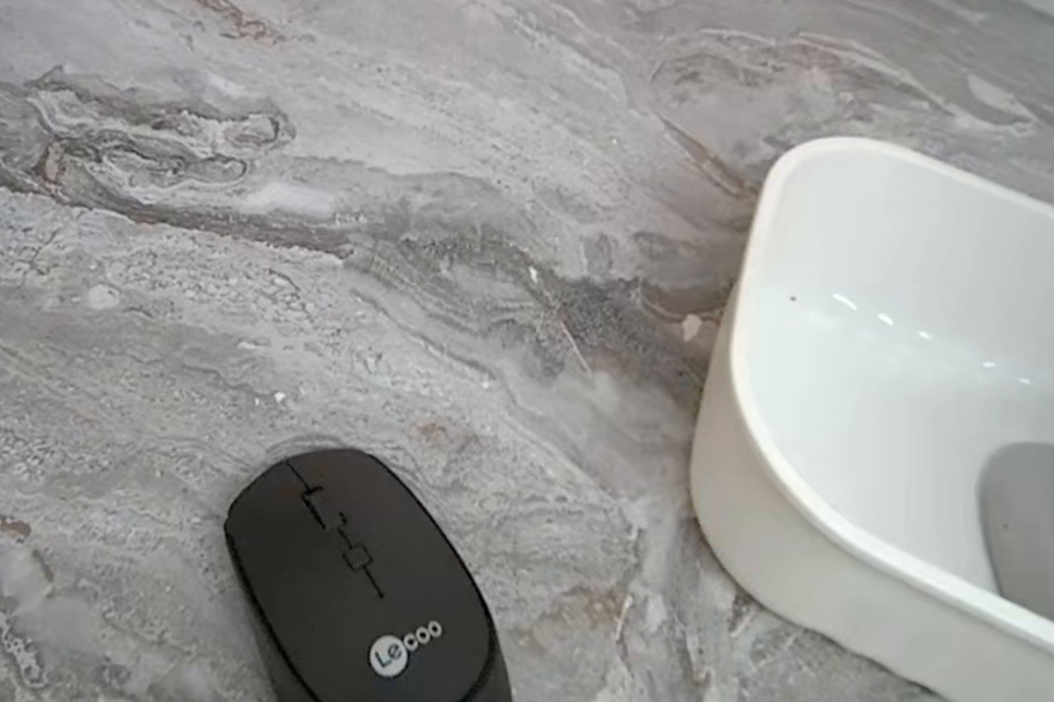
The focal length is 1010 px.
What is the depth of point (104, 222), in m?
0.358
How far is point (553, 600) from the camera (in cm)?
29.7
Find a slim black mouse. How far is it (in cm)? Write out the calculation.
Pixel: (357, 583)
Edge pixels: (267, 665), (481, 593)
Size in pixels = √((481 - 267)² + (665 - 593)²) = 226 px
Actual size ≈ 5.7 cm
Distance = focal length × actual size / size in pixels = 1010 × 5.7 / 226 = 25.5 cm
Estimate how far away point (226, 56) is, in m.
0.424
